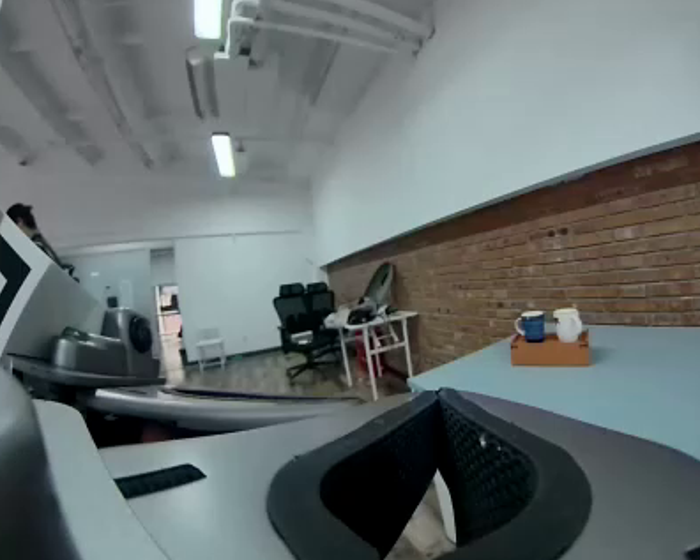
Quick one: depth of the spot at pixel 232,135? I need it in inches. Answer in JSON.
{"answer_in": 128.8}
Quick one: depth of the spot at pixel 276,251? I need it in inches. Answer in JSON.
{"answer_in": 188.3}
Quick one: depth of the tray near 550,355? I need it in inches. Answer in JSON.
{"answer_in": 24.6}
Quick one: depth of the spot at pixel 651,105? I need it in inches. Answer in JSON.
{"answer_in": 15.3}
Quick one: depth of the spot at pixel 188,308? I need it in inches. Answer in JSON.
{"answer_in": 173.9}
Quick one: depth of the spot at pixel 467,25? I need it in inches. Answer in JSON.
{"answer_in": 42.9}
